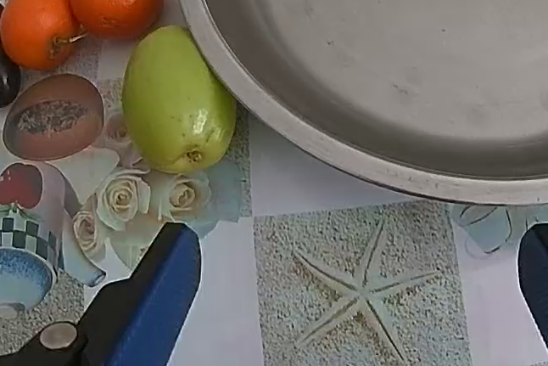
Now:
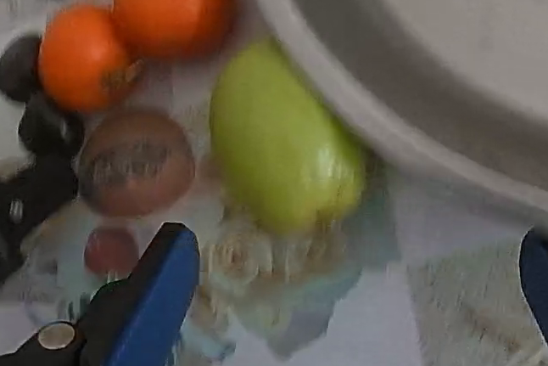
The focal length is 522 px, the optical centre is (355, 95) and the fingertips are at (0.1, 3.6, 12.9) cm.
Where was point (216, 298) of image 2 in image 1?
[98, 231]
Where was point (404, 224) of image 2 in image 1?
[256, 185]
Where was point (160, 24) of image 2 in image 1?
[104, 4]
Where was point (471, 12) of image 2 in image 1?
[338, 37]
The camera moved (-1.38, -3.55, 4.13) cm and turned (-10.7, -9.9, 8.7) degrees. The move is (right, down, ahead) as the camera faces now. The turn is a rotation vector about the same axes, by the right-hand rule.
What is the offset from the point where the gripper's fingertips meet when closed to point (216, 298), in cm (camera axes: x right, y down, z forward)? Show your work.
Match in image 1: (98, 231)
Lens distortion: noticeable, but triangulation still works here
With the camera's turn undone = (98, 231) rotated by (10.7, 9.9, -8.7) degrees = (222, 153)
Parallax in y = 153 - 298 = -145 px
Pixels from centre = 153 - 95 = 58 px
Depth = (focal length * move down - pixels from centre * move ahead) / parallax = (522 * (-3.55) - 58 * 4.13) / (-145) = (-1853.1 - 239.54) / (-145) = -2092.64 / (-145) = 14.4 cm
Right of the camera ~ -4.2 cm
Down from the camera ~ 6.1 cm
Offset = (right, down, depth) - fingertips = (-4.2, 6.1, 14.4) - (0.1, 3.6, 12.9) = (-4.3, 2.5, 1.5) cm
Is that point where the fingertips would close? no
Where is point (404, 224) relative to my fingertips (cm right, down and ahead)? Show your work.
Match in image 1: (256, 185)
Lens distortion: small
With the camera's turn undone = (256, 185) rotated by (10.7, 9.9, -8.7) degrees = (355, 93)
Parallax in y = 93 - 224 = -131 px
Pixels from centre = 93 - 95 = -2 px
Depth = (focal length * move down - pixels from centre * move ahead) / parallax = (522 * (-3.55) - (-2) * 4.13) / (-131) = (-1853.1 - (-8.26)) / (-131) = -1844.84 / (-131) = 14.1 cm
Right of the camera = (x - centre x) * depth / focal length = (404 - 355) * 14.1 / 522 = 1.3 cm
Down from the camera = (y - centre y) * depth / focal length = (224 - 95) * 14.1 / 522 = 3.5 cm
Offset = (right, down, depth) - fingertips = (1.3, 3.5, 14.1) - (0.1, 3.6, 12.9) = (1.2, -0.1, 1.2) cm
Is that point where the fingertips would close? maybe
